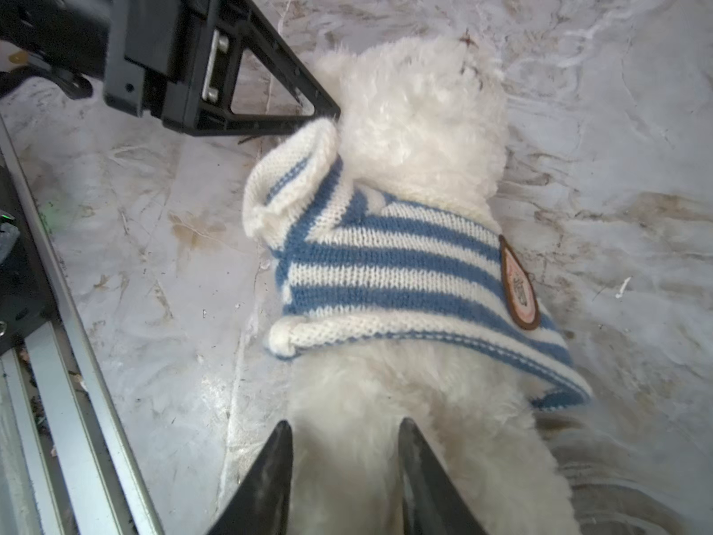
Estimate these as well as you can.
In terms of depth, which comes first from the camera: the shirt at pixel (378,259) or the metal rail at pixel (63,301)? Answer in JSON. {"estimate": "shirt"}
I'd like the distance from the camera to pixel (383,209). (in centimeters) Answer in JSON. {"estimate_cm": 12.4}
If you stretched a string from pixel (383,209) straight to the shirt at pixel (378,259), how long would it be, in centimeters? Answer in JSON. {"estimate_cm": 2.3}
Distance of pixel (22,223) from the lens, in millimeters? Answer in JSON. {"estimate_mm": 262}
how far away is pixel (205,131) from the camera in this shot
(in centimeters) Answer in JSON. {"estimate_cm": 14.9}
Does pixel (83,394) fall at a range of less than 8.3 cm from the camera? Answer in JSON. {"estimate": false}
